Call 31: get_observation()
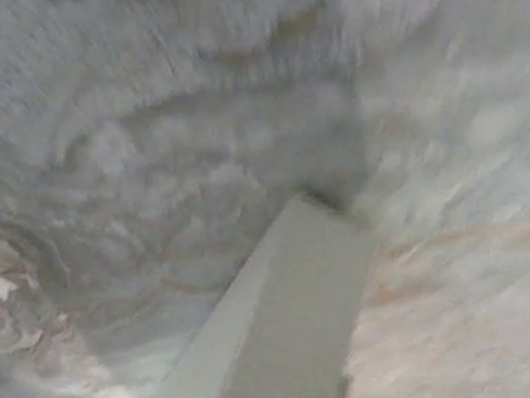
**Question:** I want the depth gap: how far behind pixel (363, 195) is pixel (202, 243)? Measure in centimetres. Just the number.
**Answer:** 4.2

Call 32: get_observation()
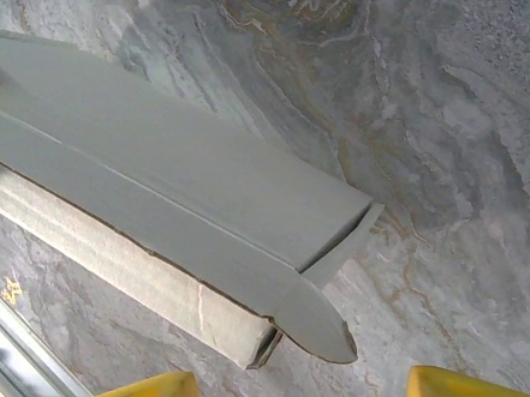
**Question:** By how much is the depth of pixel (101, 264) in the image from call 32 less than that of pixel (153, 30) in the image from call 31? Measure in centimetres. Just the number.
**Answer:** 7.3

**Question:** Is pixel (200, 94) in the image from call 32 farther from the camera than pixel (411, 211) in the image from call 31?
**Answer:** Yes.

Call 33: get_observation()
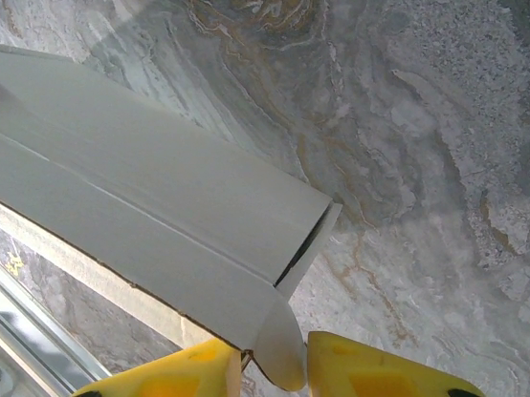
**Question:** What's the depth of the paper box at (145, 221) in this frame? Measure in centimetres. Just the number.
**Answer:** 10.9

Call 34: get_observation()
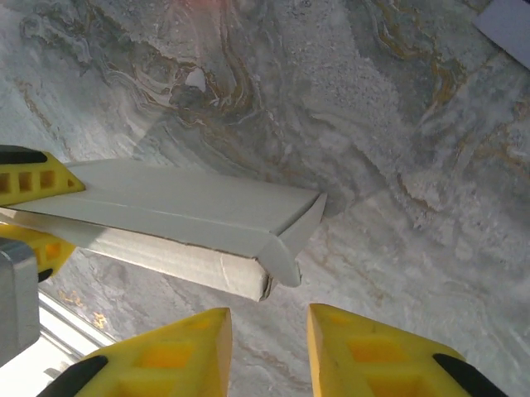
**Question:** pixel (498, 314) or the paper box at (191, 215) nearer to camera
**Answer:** paper box at (191, 215)

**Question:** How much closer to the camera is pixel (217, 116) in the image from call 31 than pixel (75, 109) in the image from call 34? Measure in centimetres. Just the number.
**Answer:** 12.3

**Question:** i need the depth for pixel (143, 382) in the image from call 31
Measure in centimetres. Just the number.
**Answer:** 33.3

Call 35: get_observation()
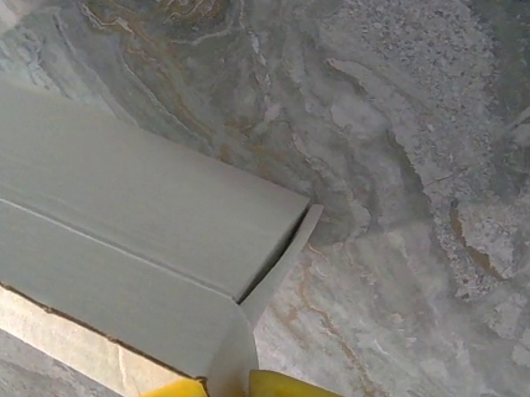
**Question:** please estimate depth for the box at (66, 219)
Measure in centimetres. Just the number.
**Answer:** 11.1

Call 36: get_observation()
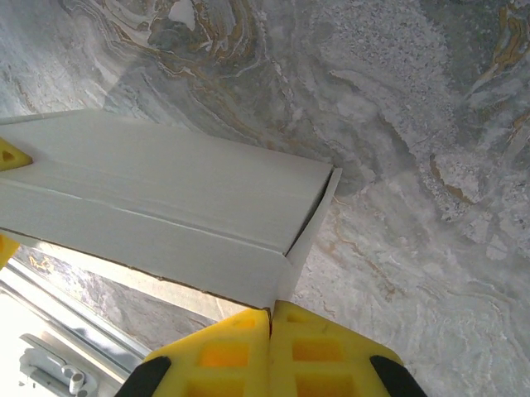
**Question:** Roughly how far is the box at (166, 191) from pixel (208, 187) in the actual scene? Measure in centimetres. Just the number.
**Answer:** 2.0

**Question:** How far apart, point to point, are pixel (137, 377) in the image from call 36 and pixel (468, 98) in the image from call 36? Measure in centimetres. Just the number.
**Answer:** 20.8

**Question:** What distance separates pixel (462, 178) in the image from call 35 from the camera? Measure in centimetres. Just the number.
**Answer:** 21.1

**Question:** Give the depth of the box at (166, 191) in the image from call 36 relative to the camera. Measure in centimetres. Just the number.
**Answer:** 13.9

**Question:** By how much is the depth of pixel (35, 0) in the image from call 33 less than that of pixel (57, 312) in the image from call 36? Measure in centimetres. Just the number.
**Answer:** 9.2

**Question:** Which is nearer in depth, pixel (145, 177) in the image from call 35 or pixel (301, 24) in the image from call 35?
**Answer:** pixel (145, 177) in the image from call 35

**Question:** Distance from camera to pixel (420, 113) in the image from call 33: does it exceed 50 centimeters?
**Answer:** No.

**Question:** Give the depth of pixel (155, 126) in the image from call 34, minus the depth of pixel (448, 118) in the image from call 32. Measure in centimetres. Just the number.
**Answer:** 8.1

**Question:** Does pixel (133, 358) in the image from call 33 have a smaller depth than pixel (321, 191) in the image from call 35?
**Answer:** No.

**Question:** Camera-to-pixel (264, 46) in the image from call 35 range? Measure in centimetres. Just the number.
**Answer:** 22.0

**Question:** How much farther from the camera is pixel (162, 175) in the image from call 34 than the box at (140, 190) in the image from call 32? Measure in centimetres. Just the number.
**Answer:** 12.4

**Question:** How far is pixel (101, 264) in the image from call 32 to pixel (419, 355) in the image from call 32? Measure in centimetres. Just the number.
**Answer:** 18.1

